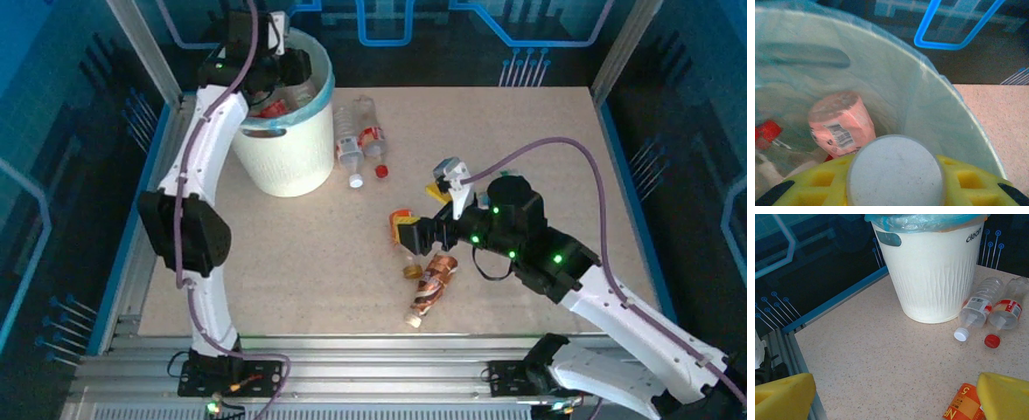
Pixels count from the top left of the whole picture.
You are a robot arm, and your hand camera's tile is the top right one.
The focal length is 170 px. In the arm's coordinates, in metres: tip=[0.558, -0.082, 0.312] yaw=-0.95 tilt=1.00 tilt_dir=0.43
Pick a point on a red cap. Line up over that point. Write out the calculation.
Red cap: pixel (768, 130)
Spot straight below the gripper: (894, 164)
Gap right in the image: about -0.122 m
Gap up in the image: about 0.051 m
Image right, in the arm's axes = (cos(yaw), sin(yaw)) = (cos(-0.95), sin(-0.95)) = (0.582, -0.813)
Image up, in the arm's axes = (-sin(yaw), cos(yaw)) = (0.813, 0.582)
Move = gap right * image right + gap up * image up = -0.122 * (0.582, -0.813) + 0.051 * (0.813, 0.582) = (-0.030, 0.129) m
New position = tip + move = (0.558, -0.082) + (-0.030, 0.129) = (0.528, 0.047) m
Length of the move = sqrt((-0.030)^2 + 0.129^2) = 0.132 m
Lined up before the move (within 0.02 m)? 0.132 >= 0.02, so no
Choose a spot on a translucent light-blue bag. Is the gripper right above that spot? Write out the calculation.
Translucent light-blue bag: pixel (943, 115)
Spot straight below the gripper: (894, 164)
Gap right in the image: about 0.040 m
Gap up in the image: about 0.037 m
Image right, in the arm's axes = (cos(yaw), sin(yaw)) = (cos(-0.95), sin(-0.95)) = (0.582, -0.813)
Image up, in the arm's axes = (-sin(yaw), cos(yaw)) = (0.813, 0.582)
Move = gap right * image right + gap up * image up = 0.040 * (0.582, -0.813) + 0.037 * (0.813, 0.582) = (0.053, -0.011) m
New position = tip + move = (0.558, -0.082) + (0.053, -0.011) = (0.611, -0.093) m
Length of the move = sqrt(0.053^2 + (-0.011)^2) = 0.054 m
Lined up (within 0.02 m)? 0.054 >= 0.02, so no
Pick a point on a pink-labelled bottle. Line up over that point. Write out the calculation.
Pink-labelled bottle: pixel (840, 122)
Spot straight below the gripper: (894, 164)
Gap right in the image: about -0.036 m
Gap up in the image: about 0.046 m
Image right, in the arm's axes = (cos(yaw), sin(yaw)) = (cos(-0.95), sin(-0.95)) = (0.582, -0.813)
Image up, in the arm's axes = (-sin(yaw), cos(yaw)) = (0.813, 0.582)
Move = gap right * image right + gap up * image up = -0.036 * (0.582, -0.813) + 0.046 * (0.813, 0.582) = (0.016, 0.056) m
New position = tip + move = (0.558, -0.082) + (0.016, 0.056) = (0.574, -0.026) m
Length of the move = sqrt(0.016^2 + 0.056^2) = 0.058 m
Lined up before the move (within 0.02 m)? 0.058 >= 0.02, so no
